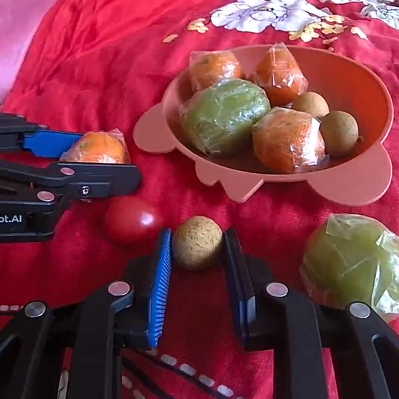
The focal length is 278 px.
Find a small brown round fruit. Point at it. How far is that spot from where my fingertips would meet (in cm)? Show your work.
Where the fingertips would meet: at (199, 244), depth ≈ 12.9 cm
Small brown round fruit: at (197, 241), depth ≈ 11.2 cm
Ahead = object depth − fingertip depth = 11.2 − 12.9 = -1.7 cm
Right of the fingertips ≈ -0.1 cm
Down from the fingertips ≈ -0.6 cm
Total distance = √(ahead² + right² + down²) = √((-1.7)² + (-0.1)² + (-0.6)²) = 1.8 cm
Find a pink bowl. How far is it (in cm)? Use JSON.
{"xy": [375, 82], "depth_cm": 15.0}
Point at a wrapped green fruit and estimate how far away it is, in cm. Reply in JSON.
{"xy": [357, 263], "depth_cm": 7.8}
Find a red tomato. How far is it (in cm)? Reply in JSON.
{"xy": [132, 218], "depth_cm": 12.9}
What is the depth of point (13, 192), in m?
0.09
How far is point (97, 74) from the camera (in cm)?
27.9
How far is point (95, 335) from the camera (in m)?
0.06
